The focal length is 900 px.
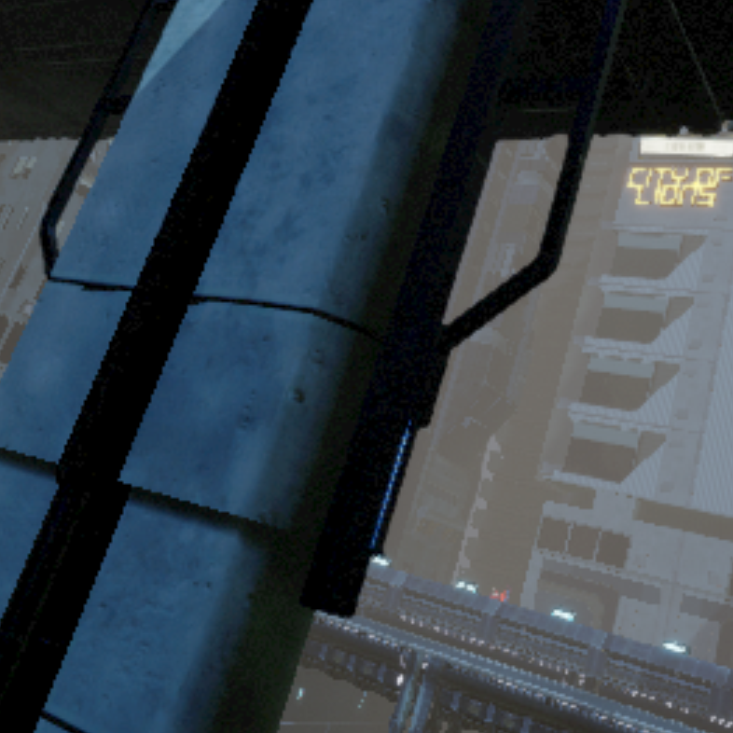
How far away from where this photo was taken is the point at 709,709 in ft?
131

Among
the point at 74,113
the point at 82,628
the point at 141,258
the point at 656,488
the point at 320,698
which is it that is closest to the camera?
the point at 82,628

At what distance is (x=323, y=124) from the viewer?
4.35 metres

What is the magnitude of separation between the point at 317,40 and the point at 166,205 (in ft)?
3.83

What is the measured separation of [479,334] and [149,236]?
74602 mm

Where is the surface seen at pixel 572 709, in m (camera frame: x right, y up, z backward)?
(6.67, -10.60, -29.04)

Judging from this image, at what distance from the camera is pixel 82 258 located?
198 inches

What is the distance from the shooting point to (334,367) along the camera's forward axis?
398 cm

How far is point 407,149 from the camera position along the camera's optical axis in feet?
13.7

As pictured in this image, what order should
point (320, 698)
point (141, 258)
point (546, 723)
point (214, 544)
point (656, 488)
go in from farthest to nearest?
point (656, 488) > point (320, 698) > point (546, 723) > point (141, 258) > point (214, 544)

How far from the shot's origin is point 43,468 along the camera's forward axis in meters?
4.67

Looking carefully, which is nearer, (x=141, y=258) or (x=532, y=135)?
(x=141, y=258)

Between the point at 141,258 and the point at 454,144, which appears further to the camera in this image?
the point at 141,258

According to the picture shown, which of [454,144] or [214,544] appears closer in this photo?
[214,544]

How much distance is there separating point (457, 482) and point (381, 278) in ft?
255

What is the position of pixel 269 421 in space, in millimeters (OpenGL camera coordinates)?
(-371, -203, -3898)

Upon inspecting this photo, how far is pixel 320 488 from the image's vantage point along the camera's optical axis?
3.95m

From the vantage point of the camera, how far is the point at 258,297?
13.7 feet

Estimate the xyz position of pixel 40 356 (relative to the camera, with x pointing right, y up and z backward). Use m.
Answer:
(-1.62, 0.09, -4.92)

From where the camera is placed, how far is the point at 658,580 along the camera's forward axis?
67.8 m

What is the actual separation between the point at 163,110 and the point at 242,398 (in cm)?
201

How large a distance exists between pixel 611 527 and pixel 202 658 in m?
71.3

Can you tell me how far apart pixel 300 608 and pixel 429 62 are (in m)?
2.57
